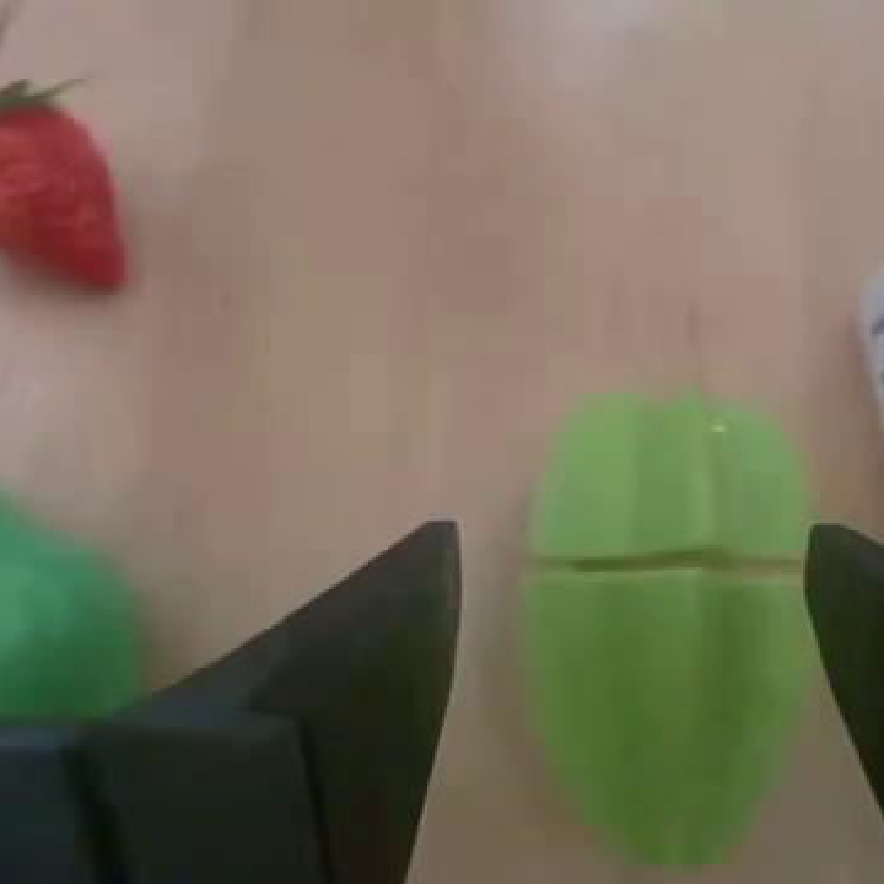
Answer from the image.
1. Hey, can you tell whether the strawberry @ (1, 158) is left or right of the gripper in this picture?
left
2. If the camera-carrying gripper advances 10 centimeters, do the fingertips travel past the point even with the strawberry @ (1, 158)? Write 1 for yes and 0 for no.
1
